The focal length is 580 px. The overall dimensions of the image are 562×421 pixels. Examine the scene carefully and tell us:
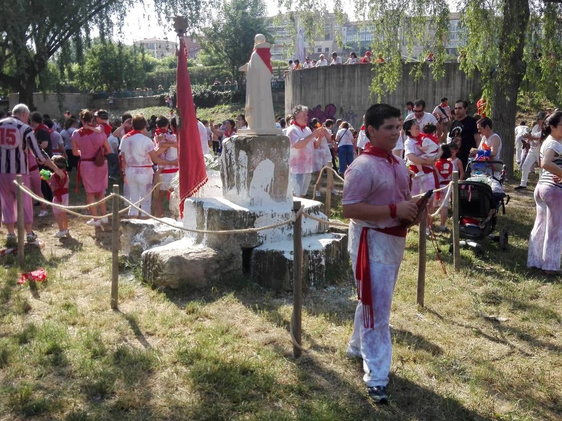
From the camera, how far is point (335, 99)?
78.5 ft

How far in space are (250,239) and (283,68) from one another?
148 ft

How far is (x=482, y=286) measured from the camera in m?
6.24

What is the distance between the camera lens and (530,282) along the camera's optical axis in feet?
20.7

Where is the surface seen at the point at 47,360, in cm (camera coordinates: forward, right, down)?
(439, -178, 114)

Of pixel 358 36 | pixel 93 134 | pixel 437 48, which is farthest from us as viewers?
pixel 358 36

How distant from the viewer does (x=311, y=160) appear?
10.1 metres

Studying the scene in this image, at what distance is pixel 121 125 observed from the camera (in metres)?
13.1

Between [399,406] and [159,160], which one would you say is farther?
[159,160]

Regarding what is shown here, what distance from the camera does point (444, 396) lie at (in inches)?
153

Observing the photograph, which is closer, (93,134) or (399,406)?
(399,406)

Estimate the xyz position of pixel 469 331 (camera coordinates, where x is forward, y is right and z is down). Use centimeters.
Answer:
(505, 164, 105)

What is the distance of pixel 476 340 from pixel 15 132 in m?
6.19

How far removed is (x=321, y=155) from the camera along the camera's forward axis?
12115 millimetres

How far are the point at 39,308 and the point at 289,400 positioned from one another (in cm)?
302

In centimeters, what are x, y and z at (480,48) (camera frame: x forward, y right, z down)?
(1236, 427, -347)

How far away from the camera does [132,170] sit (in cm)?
869

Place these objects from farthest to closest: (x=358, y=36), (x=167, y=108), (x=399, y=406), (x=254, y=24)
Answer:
(x=254, y=24) > (x=167, y=108) > (x=358, y=36) > (x=399, y=406)

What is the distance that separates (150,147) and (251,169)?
8.55 ft

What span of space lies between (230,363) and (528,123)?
19.2m

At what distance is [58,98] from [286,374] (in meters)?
20.9

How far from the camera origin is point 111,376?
413 cm
